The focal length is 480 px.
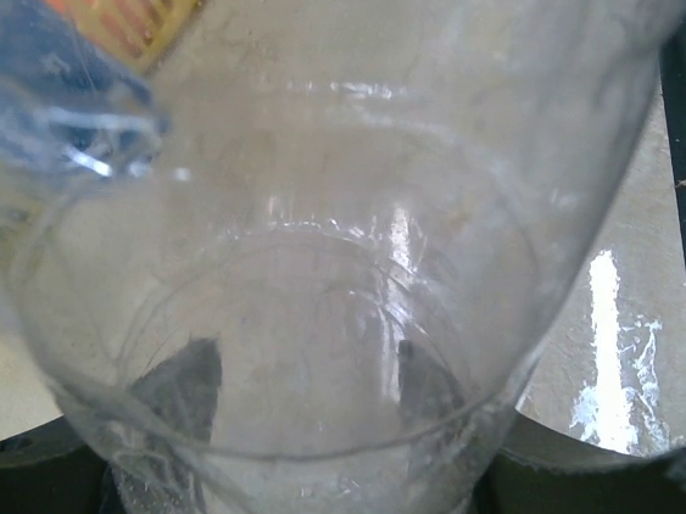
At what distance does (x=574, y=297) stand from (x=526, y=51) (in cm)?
14.6

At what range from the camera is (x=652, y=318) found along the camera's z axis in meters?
0.213

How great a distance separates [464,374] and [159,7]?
0.307 m

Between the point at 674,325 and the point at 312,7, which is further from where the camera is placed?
the point at 312,7

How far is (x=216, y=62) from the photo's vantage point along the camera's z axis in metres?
0.336

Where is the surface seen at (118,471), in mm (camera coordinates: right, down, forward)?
(-37, 35, 75)

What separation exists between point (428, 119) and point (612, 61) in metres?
0.100

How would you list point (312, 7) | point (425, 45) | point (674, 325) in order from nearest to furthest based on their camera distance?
point (674, 325) < point (425, 45) < point (312, 7)

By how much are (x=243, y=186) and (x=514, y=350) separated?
172mm

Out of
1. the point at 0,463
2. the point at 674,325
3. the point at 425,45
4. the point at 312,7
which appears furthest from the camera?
the point at 312,7

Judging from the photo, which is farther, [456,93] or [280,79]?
[280,79]

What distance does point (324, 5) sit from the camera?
1.063 ft

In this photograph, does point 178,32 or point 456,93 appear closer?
point 456,93

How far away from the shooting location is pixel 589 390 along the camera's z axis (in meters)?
0.210

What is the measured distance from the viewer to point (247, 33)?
1.105ft

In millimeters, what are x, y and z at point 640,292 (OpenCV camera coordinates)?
(136, 17, 217)

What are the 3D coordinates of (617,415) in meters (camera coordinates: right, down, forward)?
(0.119, 0.069, 0.204)

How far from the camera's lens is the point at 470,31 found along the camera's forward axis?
0.951ft

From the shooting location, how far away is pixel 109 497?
71mm

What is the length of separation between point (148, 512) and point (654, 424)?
0.205m

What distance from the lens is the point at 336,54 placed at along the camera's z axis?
0.309 metres

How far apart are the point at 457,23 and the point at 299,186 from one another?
14.1cm

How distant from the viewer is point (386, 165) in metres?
0.273
